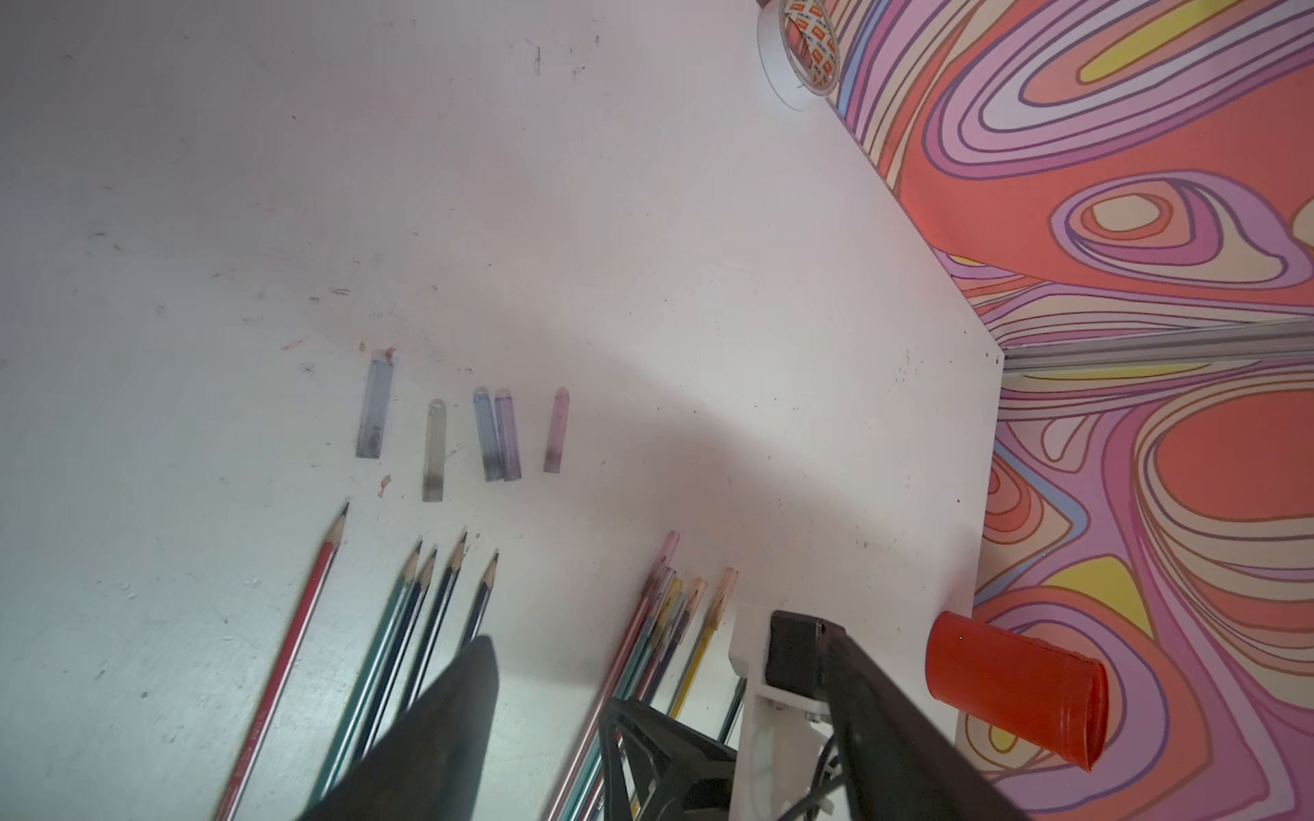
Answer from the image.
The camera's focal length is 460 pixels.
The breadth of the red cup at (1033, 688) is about 10.3 centimetres.
